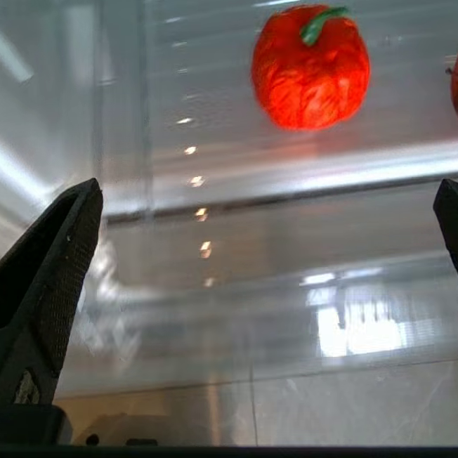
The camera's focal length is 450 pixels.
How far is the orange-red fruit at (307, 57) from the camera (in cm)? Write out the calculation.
Actual span ≈ 7.7 cm
Endpoints: (298, 8), (321, 129)
Span in pixels = √((321 − 298)² + (129 − 8)²) = 123 px
Depth = focal length × actual span / span in pixels = 450 × 7.7 / 123 = 28.2 cm
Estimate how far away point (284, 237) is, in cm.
34.2
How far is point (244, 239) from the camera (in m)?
0.344
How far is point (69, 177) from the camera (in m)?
0.308
